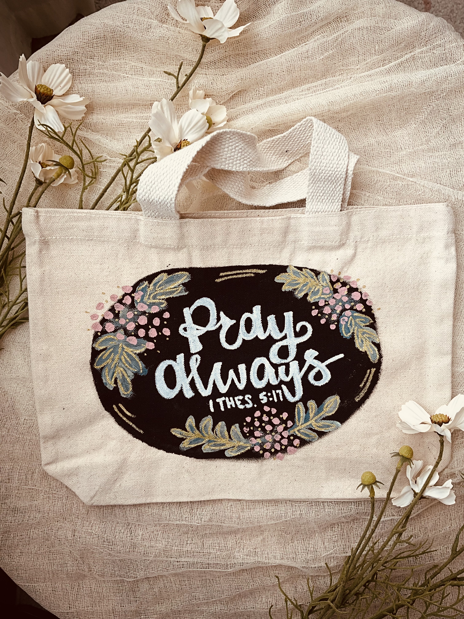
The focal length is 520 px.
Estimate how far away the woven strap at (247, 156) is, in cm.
36.9
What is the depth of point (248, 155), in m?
0.345
